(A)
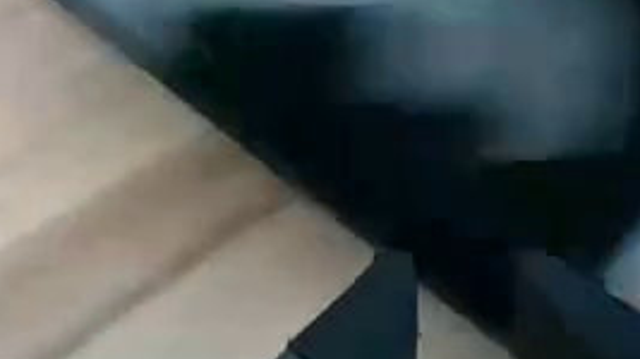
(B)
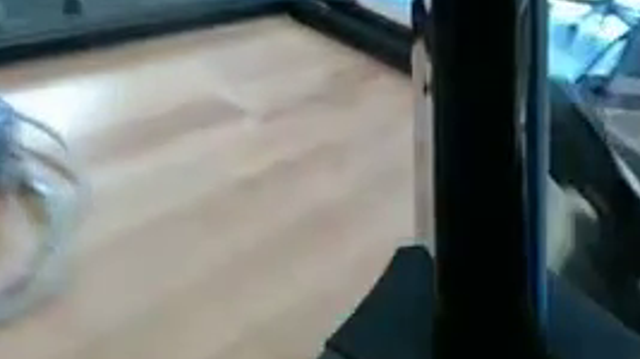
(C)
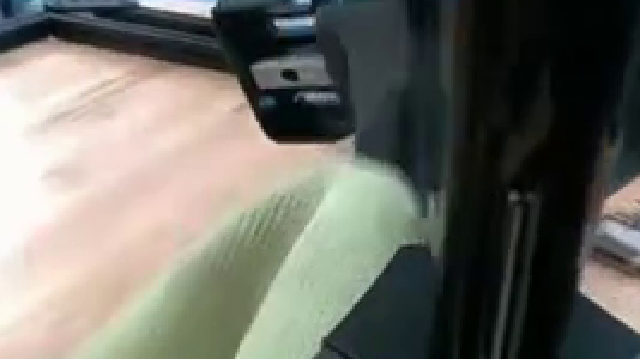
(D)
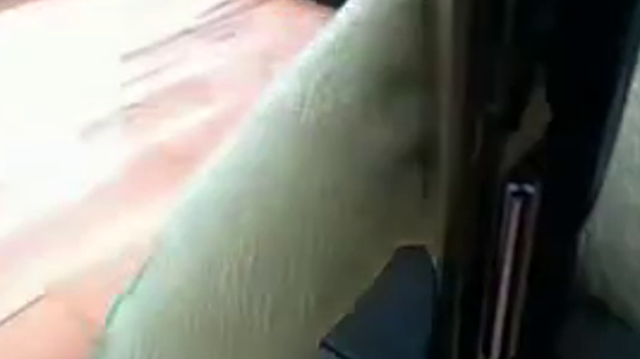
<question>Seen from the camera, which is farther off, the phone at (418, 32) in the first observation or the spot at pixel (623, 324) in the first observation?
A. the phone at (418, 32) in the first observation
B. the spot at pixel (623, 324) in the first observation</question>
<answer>A</answer>
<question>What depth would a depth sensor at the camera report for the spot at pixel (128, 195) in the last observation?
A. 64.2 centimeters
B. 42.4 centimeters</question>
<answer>B</answer>
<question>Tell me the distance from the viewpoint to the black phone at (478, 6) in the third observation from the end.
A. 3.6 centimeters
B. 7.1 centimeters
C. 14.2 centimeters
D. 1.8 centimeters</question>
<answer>B</answer>
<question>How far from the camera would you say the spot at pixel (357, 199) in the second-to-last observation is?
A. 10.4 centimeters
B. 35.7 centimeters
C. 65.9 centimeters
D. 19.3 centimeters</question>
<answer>D</answer>
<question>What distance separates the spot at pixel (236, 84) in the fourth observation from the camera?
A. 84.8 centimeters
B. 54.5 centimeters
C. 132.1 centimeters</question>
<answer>B</answer>
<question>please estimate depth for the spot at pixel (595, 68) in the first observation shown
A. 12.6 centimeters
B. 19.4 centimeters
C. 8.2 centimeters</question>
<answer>A</answer>
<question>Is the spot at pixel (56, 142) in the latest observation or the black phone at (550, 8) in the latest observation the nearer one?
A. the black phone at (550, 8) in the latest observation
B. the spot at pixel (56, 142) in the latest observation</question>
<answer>A</answer>
